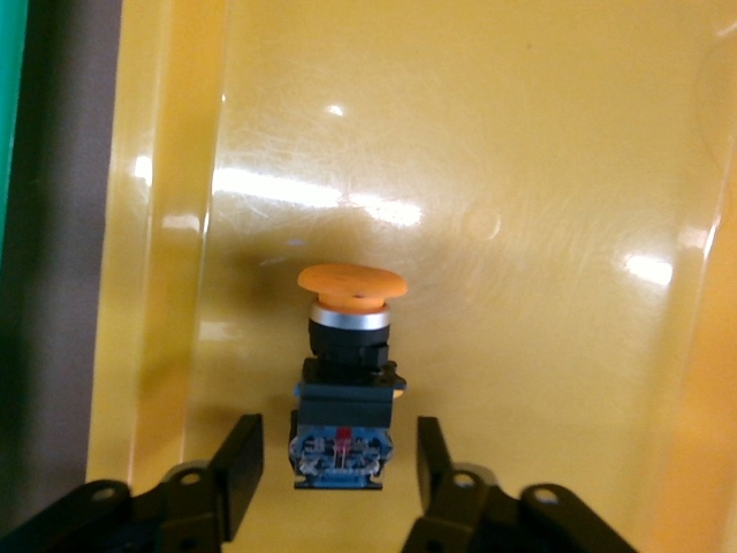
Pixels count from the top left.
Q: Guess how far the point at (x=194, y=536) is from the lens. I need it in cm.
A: Its depth is about 8.8 cm.
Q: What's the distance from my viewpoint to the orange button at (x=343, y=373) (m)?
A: Close to 0.158 m.
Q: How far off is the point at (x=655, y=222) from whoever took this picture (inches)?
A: Roughly 7.7 in.
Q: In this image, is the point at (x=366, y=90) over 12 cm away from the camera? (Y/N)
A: Y
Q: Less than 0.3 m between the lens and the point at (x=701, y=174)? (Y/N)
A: Y
